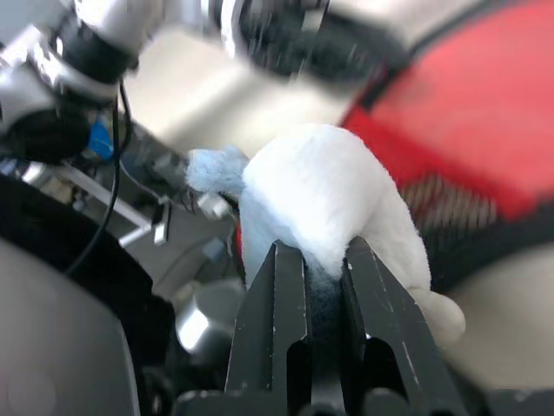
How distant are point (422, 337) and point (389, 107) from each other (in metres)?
0.208

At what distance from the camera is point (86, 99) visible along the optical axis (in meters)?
0.277

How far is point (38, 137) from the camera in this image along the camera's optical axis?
0.274 meters

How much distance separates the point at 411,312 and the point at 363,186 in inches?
1.38

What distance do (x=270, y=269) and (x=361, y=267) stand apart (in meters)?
0.019

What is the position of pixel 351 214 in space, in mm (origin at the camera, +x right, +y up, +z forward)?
(18, -2, 83)

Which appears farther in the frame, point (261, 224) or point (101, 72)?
point (101, 72)

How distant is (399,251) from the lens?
97 millimetres

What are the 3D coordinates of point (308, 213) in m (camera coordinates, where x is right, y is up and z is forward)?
(0.007, -0.001, 0.081)

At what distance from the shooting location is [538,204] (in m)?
0.167

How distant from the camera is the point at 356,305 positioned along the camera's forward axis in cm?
6.6

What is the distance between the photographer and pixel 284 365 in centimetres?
5.6

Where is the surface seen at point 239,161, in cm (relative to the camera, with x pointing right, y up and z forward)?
(-1.0, 1.3, 9.6)

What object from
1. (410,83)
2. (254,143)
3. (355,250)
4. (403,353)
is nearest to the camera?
(403,353)

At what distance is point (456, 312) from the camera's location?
0.326 ft

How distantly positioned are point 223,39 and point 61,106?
142mm

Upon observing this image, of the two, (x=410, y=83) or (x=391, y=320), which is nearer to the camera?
(x=391, y=320)

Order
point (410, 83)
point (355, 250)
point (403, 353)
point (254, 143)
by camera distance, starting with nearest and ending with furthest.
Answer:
1. point (403, 353)
2. point (355, 250)
3. point (410, 83)
4. point (254, 143)

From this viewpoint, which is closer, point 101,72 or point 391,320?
point 391,320

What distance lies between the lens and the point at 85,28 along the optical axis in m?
0.244

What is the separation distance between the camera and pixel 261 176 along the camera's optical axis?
0.296ft

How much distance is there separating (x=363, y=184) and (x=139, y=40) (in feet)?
0.817

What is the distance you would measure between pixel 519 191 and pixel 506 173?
0.49 inches
